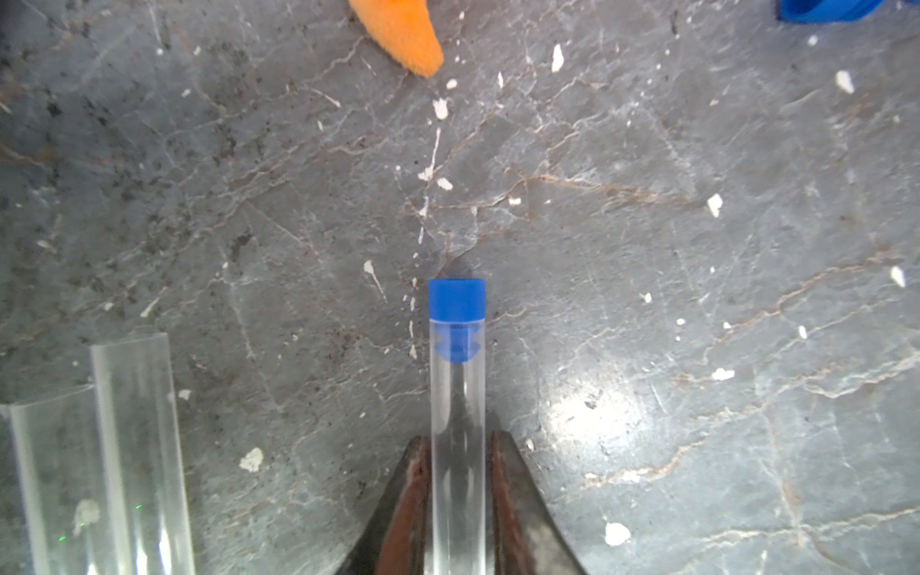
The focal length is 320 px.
Operator: Estimate the left/right move needed to align the gripper with the blue stopper seen at <467, 310>. (in cm)
Robot: 0.2 centimetres right
Operator: Give the up/down error between the gripper's forward axis and the test tube seen at <461, 404>, measured in the wrist camera view. (in cm)
Robot: 1.6 centimetres up
Operator: Approach-axis distance from fingertips to the blue stopper seen at <467, 310>, please. (in cm)
Robot: ~1.0 centimetres
